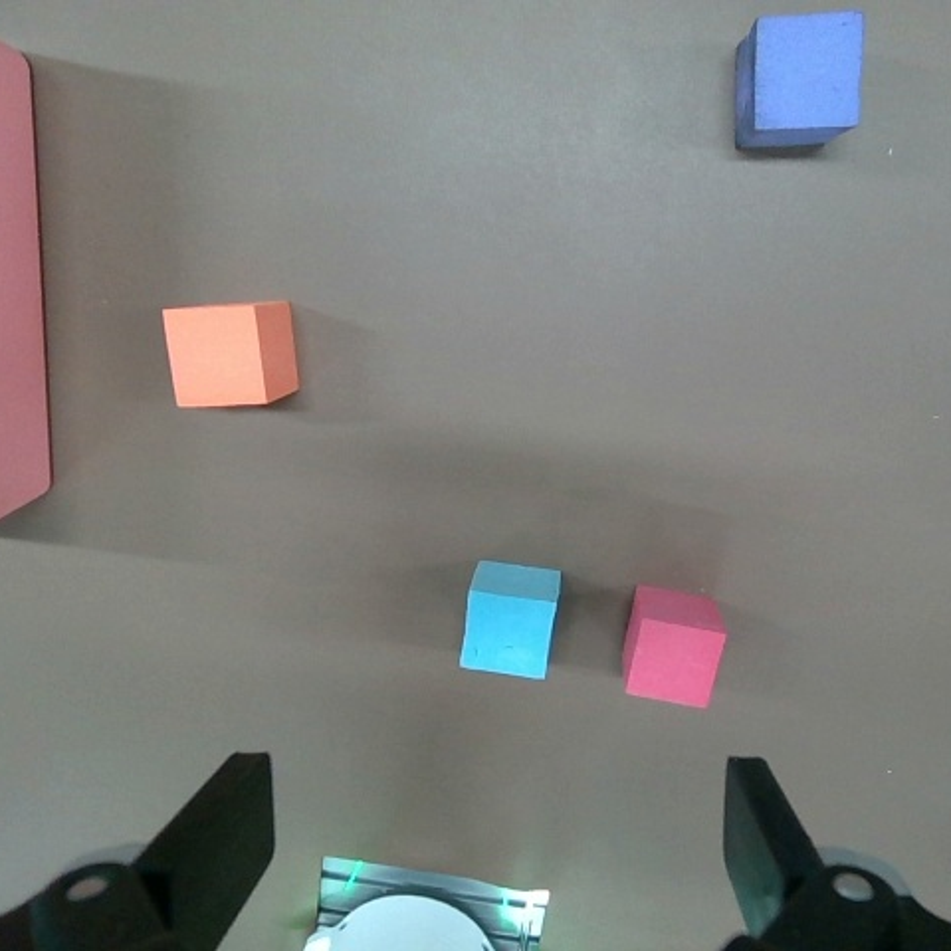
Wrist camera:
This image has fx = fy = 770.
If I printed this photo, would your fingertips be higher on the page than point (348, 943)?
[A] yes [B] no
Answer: A
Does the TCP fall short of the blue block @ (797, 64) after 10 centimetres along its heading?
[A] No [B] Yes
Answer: B
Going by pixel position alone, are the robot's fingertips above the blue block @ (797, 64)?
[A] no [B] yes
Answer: A
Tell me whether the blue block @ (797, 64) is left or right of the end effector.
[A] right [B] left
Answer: A
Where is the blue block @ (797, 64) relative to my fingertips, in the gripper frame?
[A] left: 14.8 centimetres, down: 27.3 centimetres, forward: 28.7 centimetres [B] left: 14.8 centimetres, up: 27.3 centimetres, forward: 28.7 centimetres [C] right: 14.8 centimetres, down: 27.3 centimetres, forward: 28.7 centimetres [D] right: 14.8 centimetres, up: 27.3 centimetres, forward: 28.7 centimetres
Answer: D
